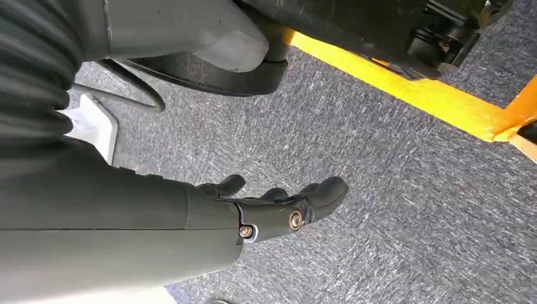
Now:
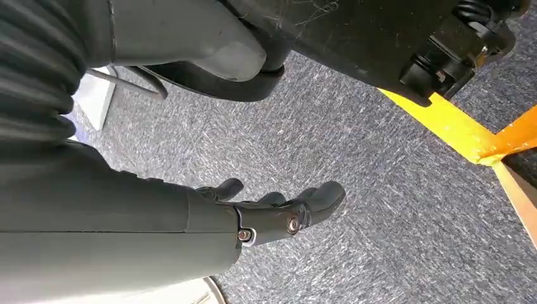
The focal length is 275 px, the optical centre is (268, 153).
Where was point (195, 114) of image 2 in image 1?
[199, 145]
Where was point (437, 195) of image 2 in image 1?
[458, 181]
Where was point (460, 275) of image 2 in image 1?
[502, 262]
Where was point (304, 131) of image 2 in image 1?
[310, 142]
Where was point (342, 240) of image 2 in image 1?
[369, 246]
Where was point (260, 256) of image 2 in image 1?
[287, 278]
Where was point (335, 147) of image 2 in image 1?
[343, 152]
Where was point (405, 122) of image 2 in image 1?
[409, 114]
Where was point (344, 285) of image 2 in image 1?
[381, 295]
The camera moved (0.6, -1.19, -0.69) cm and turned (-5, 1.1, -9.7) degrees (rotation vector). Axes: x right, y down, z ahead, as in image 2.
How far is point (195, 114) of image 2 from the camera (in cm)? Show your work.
Same point in image 1: (199, 145)
Lens distortion: small
With the camera's turn undone = (199, 145) rotated by (5, -1.1, 9.7) degrees = (197, 109)
Shift in y = 109 − 114 = -5 px, too small to triangulate
Estimated depth ≈ 68.2 cm
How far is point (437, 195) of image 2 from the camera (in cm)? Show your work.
Same point in image 1: (458, 181)
Lens distortion: small
With the camera's turn undone = (458, 181) rotated by (5, -1.1, 9.7) degrees = (443, 187)
Shift in y = 187 − 195 = -8 px, too small to triangulate
Estimated depth ≈ 42.3 cm
